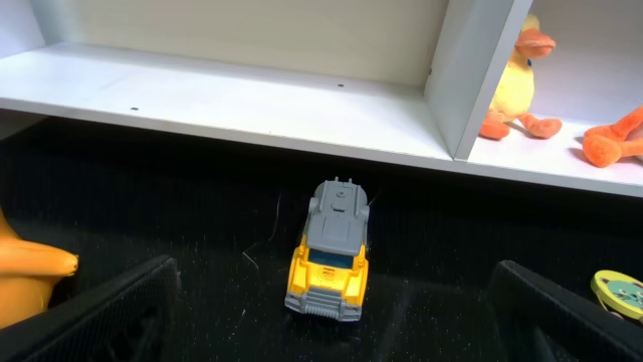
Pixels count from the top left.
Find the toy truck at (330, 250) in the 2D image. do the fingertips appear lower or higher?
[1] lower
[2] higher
1
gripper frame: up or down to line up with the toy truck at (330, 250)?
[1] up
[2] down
2
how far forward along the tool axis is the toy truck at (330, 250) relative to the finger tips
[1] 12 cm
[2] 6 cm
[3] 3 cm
1
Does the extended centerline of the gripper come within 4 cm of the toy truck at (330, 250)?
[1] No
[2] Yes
1
